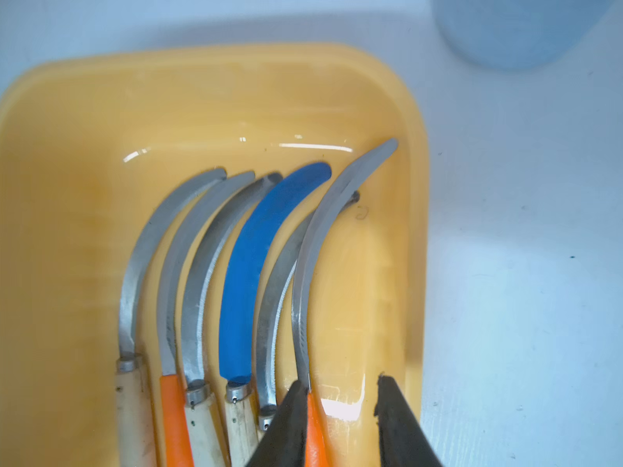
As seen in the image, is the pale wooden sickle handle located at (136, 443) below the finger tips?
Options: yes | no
yes
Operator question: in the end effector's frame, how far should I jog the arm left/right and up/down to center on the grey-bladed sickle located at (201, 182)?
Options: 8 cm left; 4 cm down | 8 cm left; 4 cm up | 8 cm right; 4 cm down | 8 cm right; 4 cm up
8 cm left; 4 cm up
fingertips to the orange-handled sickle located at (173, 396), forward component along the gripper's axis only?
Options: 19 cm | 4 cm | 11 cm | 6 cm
6 cm
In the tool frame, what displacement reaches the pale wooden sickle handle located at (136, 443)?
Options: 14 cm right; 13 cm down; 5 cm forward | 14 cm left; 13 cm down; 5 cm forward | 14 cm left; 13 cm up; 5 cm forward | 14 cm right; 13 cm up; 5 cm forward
14 cm left; 13 cm down; 5 cm forward
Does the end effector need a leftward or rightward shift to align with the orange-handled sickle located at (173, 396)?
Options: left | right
left
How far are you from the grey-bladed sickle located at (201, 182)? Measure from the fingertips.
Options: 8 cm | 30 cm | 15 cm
15 cm
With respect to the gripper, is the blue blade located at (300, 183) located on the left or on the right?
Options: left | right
left
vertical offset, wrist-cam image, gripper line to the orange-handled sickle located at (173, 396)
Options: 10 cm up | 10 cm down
10 cm down
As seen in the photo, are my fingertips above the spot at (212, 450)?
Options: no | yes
yes
